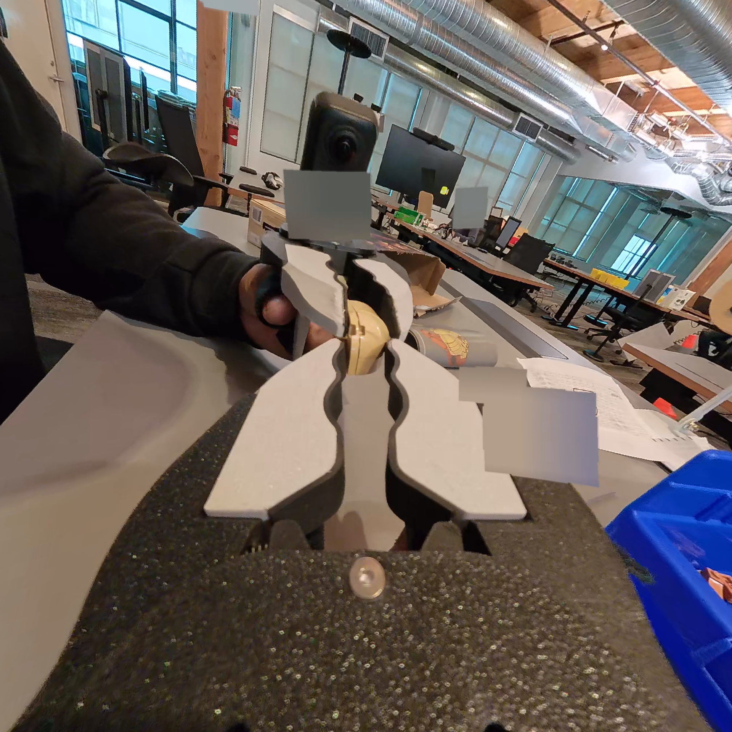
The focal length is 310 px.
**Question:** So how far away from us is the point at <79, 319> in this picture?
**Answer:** ~1549 millimeters

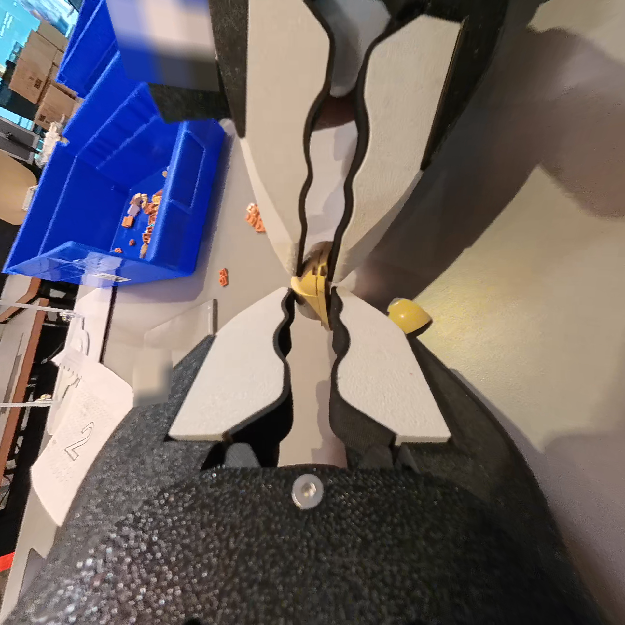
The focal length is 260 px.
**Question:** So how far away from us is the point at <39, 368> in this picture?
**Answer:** ~1268 millimeters

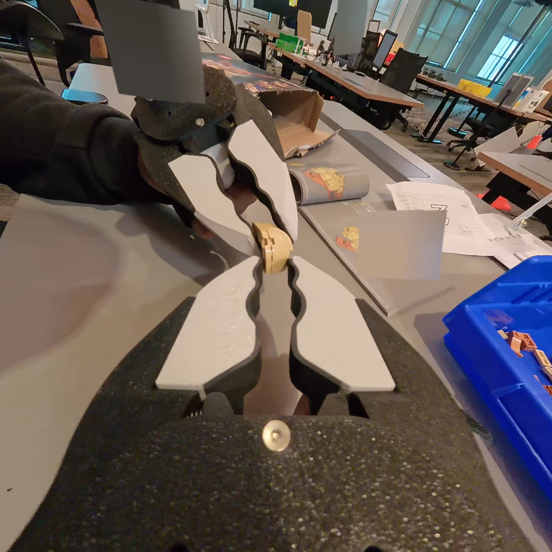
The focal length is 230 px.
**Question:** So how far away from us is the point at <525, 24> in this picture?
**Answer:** ~4513 millimeters

